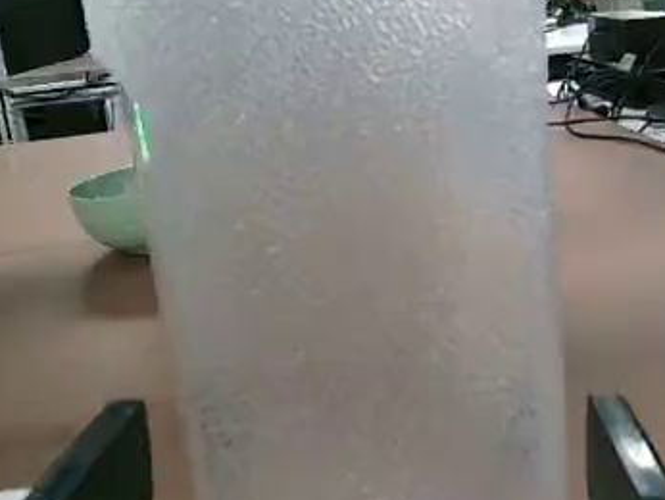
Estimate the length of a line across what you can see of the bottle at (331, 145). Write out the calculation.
Physical size ≈ 7.5 cm
Endpoints: (143, 204), (545, 78)
Size in the image = √((545 - 143)² + (204 - 78)²) = 421 px
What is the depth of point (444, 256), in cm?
12.7
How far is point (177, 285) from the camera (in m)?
0.133
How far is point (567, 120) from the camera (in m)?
0.971
